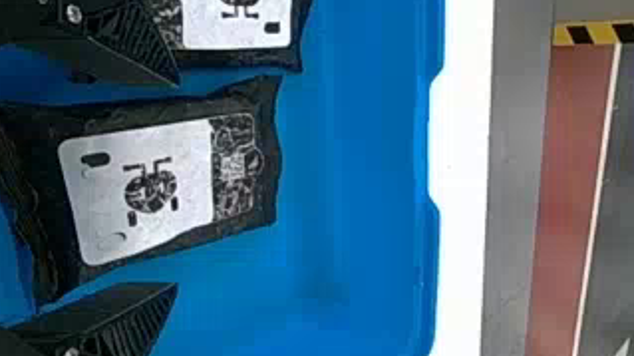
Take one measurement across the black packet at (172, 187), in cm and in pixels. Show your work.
Physical size ≈ 12.9 cm
Opposite edges: (4, 204), (277, 177)
Size in pixels = √((277 − 4)² + (204 − 177)²) = 274 px
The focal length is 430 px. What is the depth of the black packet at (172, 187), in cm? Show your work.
Distance = focal length × physical size ÷ size in pixels = 430 × 12.9 ÷ 274 = 20.2 cm
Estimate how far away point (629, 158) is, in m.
3.22
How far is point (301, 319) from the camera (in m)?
0.32
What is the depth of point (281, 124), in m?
0.28
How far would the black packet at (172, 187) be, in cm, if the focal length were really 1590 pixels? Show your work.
Distance = focal length × physical size ÷ size in pixels = 1590 × 12.9 ÷ 274 = 74.9 cm
